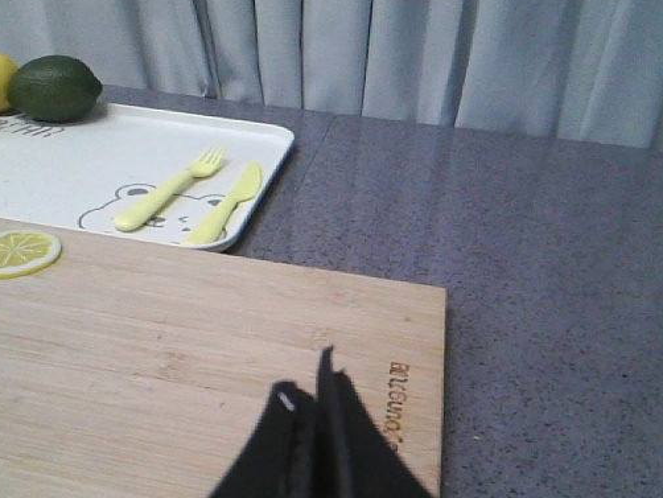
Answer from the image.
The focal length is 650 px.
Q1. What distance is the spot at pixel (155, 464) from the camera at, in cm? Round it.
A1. roughly 29 cm

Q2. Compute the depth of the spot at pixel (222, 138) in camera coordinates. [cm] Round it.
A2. roughly 67 cm

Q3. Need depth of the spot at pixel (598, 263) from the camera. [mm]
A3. roughly 512 mm

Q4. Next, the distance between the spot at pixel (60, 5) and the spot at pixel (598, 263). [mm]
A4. roughly 660 mm

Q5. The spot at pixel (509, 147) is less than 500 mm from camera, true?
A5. no

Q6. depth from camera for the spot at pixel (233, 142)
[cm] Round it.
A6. roughly 66 cm

